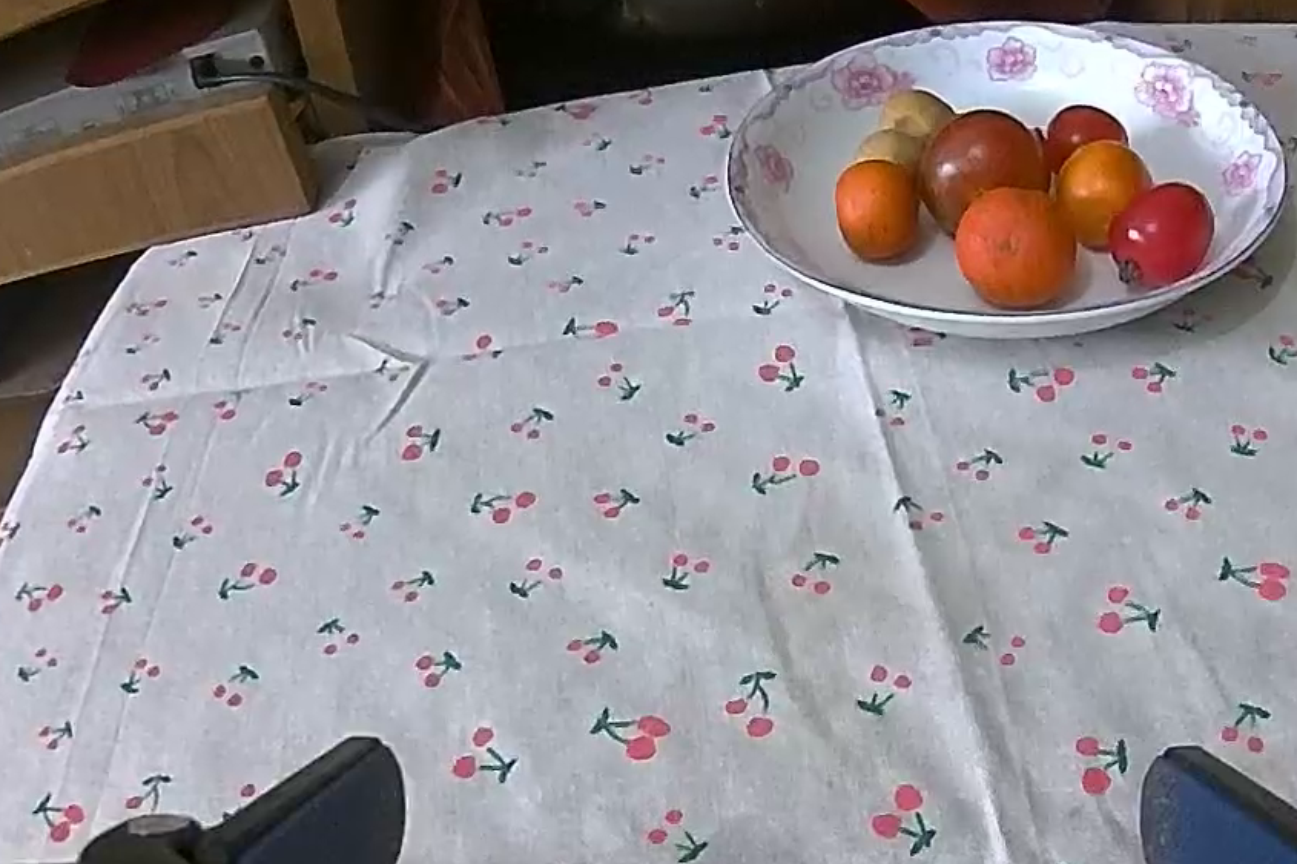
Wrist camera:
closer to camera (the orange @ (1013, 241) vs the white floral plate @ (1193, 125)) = orange
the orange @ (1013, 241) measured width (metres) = 0.036
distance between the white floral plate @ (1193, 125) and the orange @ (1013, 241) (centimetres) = 11.4
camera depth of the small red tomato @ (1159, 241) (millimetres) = 315
